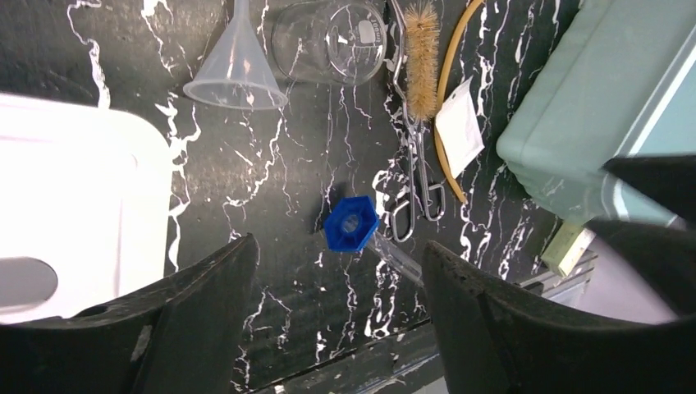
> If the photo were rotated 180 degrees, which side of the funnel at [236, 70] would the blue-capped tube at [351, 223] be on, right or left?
left
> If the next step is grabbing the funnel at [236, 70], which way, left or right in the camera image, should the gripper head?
left
